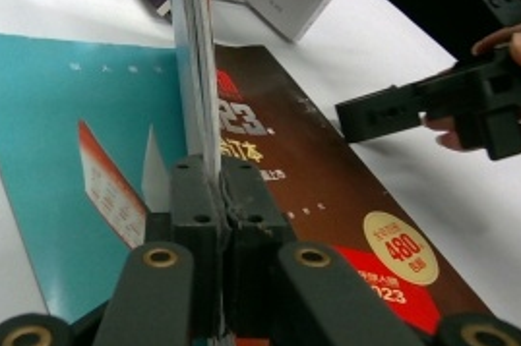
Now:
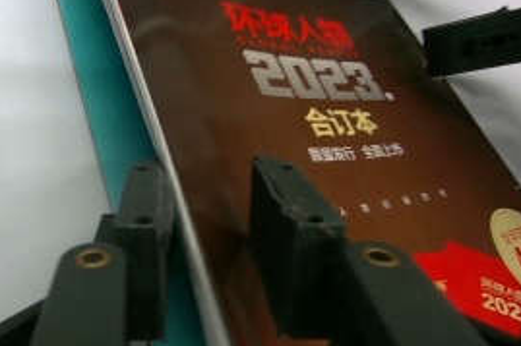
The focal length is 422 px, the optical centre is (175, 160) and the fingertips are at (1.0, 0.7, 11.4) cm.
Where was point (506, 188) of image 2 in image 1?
[376, 194]
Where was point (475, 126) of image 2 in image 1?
[347, 147]
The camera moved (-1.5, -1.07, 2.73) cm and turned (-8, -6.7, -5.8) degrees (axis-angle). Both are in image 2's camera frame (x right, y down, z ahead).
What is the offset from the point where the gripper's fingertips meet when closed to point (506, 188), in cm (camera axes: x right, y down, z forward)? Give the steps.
In image 1: (376, 194)
Lens distortion: small
Without the rotation = (376, 194) rotated by (8, 6.7, 5.8) degrees = (437, 159)
Disparity in x = 437 - 506 = -69 px
Pixels from centre = 437 - 175 = 262 px
Depth = (focal length · move right - pixels from centre · move ahead) / disparity = (422 · (-1.5) - 262 · 2.73) / (-69) = (-633 - 715.26) / (-69) = -1348.26 / (-69) = 19.5 cm
Right of the camera ≈ 15.5 cm
Down from the camera ≈ 1.3 cm
From the fingertips = (right, down, depth) - fingertips = (15.5, 1.3, 19.5) - (1.0, 0.7, 11.4) = (14.5, 0.6, 8.1) cm
Between the fingers? no
